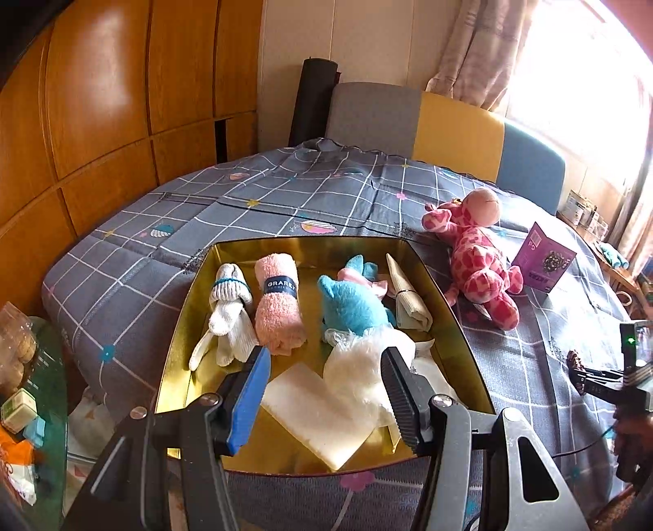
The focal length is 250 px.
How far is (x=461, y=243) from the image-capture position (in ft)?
1.102

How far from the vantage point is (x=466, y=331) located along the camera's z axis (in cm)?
28.7

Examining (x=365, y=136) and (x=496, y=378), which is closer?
(x=496, y=378)

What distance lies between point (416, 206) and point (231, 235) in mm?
430

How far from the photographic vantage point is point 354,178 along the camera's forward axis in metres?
0.624

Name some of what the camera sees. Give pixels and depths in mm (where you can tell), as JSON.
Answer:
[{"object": "gold tin tray", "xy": [180, 339], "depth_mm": 210}, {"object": "blue plush", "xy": [351, 306], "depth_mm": 216}, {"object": "folded beige cloth", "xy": [408, 298], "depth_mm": 273}, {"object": "pink spotted plush giraffe", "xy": [478, 262], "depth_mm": 281}, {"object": "rolled pink towel", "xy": [278, 306], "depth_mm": 247}, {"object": "purple box", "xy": [543, 262]}]

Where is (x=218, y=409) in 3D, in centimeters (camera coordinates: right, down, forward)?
(-3.5, 4.2, 7.1)

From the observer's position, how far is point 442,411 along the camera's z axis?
0.220 feet

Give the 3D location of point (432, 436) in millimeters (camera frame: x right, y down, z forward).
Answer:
(34, 48, 63)

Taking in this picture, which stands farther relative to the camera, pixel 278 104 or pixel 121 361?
pixel 278 104

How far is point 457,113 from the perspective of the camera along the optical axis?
73.3cm

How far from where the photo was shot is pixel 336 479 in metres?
0.160

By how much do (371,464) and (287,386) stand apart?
0.103 metres

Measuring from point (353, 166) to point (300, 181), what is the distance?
21.3cm

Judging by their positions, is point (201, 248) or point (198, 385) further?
point (201, 248)

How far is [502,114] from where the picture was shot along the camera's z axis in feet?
2.588

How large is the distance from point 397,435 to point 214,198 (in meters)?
0.587

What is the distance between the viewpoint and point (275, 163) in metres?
0.738
